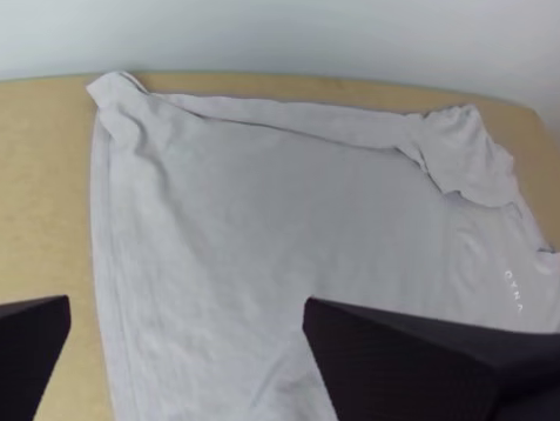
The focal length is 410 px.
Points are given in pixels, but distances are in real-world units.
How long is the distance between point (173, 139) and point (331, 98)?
0.787ft

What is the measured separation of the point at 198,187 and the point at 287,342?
0.17 metres

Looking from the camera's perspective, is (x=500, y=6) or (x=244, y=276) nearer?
(x=244, y=276)

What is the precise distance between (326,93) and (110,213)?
13.38 inches

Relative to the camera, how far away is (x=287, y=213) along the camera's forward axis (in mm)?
412

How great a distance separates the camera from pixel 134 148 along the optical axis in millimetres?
391

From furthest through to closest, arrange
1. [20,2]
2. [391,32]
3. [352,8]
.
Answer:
1. [391,32]
2. [352,8]
3. [20,2]

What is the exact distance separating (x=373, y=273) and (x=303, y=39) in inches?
12.27

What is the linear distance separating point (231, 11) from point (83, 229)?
0.978 feet

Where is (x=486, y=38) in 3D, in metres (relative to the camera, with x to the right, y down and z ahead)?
(0.390, -0.296, 0.617)

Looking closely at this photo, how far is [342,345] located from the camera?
0.300 ft

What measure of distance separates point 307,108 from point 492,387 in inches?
18.84

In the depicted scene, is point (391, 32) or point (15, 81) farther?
point (391, 32)

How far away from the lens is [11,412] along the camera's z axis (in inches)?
2.42

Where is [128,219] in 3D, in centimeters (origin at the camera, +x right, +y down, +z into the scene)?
(-13.6, 0.8, 34.9)

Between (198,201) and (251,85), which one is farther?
(251,85)

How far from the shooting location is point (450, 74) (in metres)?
0.68

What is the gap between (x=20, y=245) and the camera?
0.980 ft

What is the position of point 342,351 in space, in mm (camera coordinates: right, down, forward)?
(16, 32, 91)

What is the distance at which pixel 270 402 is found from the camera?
0.31 meters

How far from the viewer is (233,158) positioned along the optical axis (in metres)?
0.43

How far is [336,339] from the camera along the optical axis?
94 millimetres

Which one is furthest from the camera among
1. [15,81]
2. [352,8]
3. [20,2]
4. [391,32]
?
[391,32]
